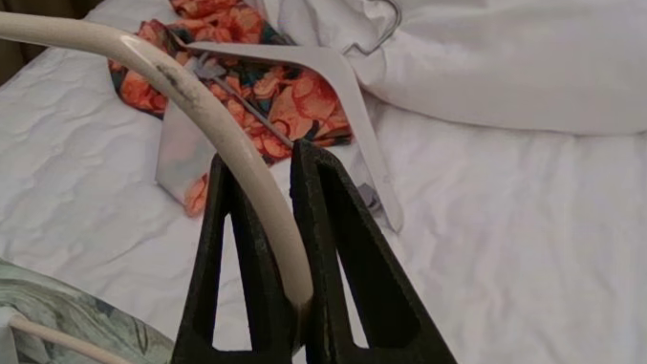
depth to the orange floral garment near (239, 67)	34.8 in
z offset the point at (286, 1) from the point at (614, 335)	10.0 in
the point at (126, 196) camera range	29.6 in
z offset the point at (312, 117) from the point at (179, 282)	6.6 in
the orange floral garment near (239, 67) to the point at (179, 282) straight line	13.8 in
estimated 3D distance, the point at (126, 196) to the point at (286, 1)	14.7 in
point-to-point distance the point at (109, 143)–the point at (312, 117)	11.1 in
